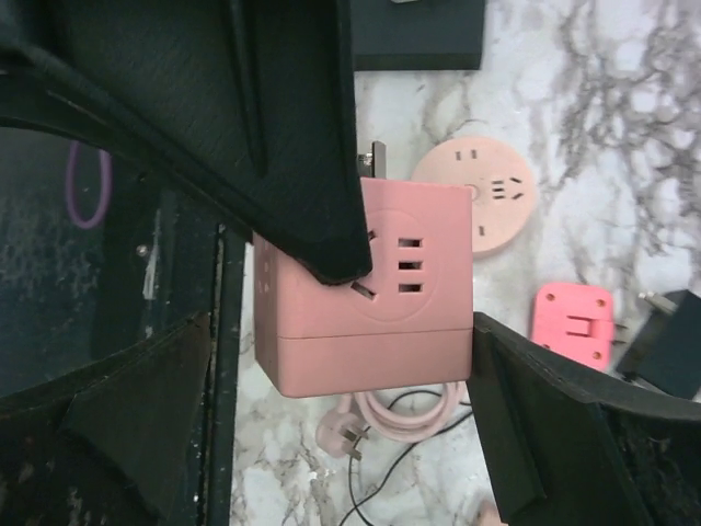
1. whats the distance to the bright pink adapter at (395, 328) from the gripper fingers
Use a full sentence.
The Euclidean distance from the gripper fingertips to the bright pink adapter at (395, 328) is 3.7 centimeters.
